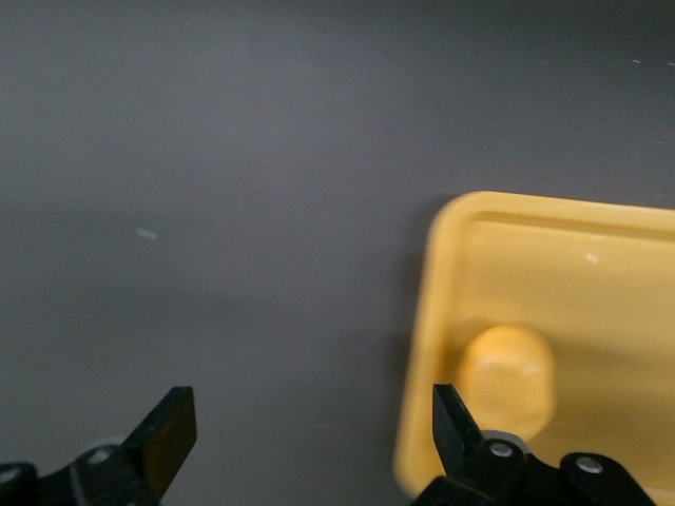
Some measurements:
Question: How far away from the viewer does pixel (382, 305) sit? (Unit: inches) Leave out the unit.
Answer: 13.8

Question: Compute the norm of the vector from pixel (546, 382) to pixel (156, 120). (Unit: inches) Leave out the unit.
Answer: 14.6

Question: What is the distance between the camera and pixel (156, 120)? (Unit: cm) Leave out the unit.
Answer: 34.4

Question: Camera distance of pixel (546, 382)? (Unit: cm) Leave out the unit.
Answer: 29.0

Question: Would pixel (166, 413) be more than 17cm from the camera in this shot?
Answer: no

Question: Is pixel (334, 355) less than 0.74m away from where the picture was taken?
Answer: yes

